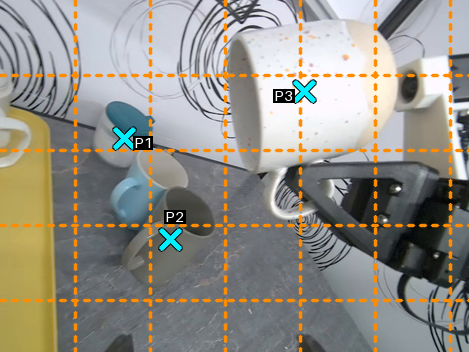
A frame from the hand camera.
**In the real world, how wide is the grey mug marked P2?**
71 millimetres or so.

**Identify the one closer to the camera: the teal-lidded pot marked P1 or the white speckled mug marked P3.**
The nearer one is the white speckled mug.

